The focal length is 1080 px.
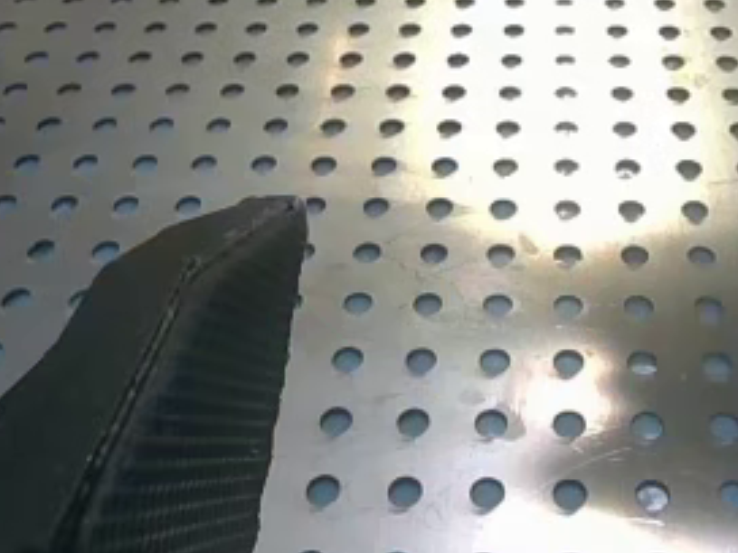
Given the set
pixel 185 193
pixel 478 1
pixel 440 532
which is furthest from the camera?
pixel 478 1

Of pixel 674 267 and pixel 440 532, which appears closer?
pixel 440 532

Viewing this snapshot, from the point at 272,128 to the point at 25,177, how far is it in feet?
0.201

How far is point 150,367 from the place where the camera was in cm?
7.3

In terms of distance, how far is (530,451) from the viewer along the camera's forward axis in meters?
0.202

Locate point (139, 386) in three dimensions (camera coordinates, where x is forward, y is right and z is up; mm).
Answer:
(72, -14, -7)

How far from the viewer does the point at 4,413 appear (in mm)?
71

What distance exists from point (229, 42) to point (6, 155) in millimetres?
67

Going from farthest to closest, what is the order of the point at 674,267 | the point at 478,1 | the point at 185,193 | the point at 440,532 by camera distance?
the point at 478,1
the point at 185,193
the point at 674,267
the point at 440,532

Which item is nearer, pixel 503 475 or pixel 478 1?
pixel 503 475

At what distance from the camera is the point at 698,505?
189 mm

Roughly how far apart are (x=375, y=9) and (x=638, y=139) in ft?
0.314

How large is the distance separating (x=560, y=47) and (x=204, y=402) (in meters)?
0.231

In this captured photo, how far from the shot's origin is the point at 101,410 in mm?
70

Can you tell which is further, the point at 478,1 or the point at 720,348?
the point at 478,1

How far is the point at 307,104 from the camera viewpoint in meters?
0.284

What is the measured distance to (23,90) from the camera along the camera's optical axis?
30.5 cm

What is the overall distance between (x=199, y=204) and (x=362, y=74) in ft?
0.197

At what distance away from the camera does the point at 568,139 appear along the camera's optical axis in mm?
263

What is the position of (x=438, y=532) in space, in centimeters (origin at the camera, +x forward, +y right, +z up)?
(19.4, 1.3, -4.5)

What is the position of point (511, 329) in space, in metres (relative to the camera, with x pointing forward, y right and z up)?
(0.223, 0.030, -0.011)

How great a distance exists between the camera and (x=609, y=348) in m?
0.216

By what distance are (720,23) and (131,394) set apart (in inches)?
10.19
